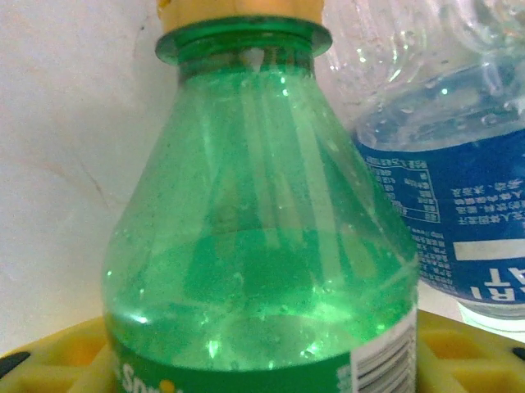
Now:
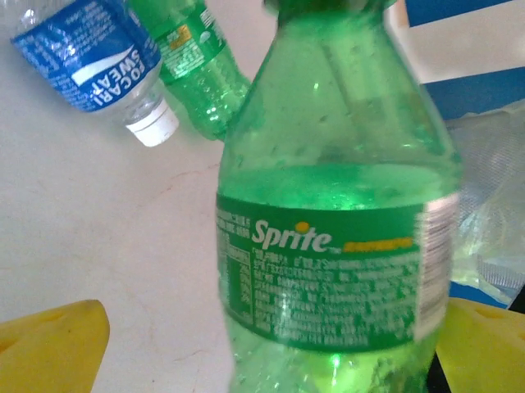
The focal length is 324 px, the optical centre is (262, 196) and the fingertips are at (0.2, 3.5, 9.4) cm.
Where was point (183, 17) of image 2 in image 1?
out of view
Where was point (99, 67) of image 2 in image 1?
out of view
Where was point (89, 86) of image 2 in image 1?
[480, 268]
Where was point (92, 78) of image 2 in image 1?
[501, 261]
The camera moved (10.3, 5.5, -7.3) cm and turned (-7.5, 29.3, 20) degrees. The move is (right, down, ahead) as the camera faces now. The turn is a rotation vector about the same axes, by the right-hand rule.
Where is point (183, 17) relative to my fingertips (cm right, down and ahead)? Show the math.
Same point in image 1: out of view, so can't triangulate
Estimated depth ≈ 21.2 cm
Right of the camera ≈ -5.3 cm
Down from the camera ≈ -11.8 cm
Offset = (right, down, depth) − fingertips = (-5.3, -11.8, 21.2) − (0.2, 3.5, 9.4) = (-5.5, -15.3, 11.8) cm
Between the fingers? no
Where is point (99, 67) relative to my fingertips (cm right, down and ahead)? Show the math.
Same point in image 1: out of view, so can't triangulate
Estimated depth ≈ 16.5 cm
Right of the camera = (x − centre x) × depth / focal length = (99 − 262) × 16.5 / 324 = -8.3 cm
Down from the camera = (y − centre y) × depth / focal length = (67 − 196) × 16.5 / 324 = -6.6 cm
Offset = (right, down, depth) − fingertips = (-8.3, -6.6, 16.5) − (0.2, 3.5, 9.4) = (-8.5, -10.1, 7.1) cm
Between the fingers? no
